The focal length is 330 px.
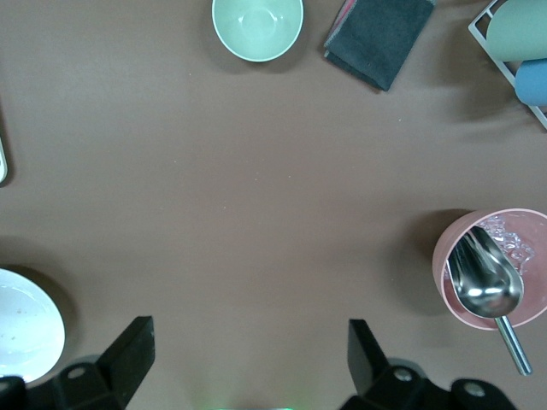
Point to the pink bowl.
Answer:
(535,290)

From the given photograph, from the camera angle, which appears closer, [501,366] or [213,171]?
[213,171]

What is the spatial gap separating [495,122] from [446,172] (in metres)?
0.106

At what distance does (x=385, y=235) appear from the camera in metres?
0.562

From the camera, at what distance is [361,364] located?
12.3 cm

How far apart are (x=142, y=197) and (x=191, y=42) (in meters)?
0.251

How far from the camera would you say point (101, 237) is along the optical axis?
1.802 ft

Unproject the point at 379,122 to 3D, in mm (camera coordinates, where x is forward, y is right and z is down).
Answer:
(517, 162, -132)

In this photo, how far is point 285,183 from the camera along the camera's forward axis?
536 millimetres

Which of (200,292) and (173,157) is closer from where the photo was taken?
(173,157)

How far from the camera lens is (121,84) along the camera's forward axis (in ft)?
1.618

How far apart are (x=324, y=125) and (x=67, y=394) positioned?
1.566ft

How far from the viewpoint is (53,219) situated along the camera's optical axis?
540 millimetres

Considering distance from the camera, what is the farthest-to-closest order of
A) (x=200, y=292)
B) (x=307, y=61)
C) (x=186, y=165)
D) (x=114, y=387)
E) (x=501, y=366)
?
(x=501, y=366), (x=200, y=292), (x=186, y=165), (x=307, y=61), (x=114, y=387)

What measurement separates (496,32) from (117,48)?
525 millimetres

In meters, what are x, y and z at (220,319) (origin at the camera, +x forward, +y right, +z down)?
(0.591, -0.100, 0.202)

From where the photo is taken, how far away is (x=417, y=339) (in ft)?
2.013

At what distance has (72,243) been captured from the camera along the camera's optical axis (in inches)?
21.67
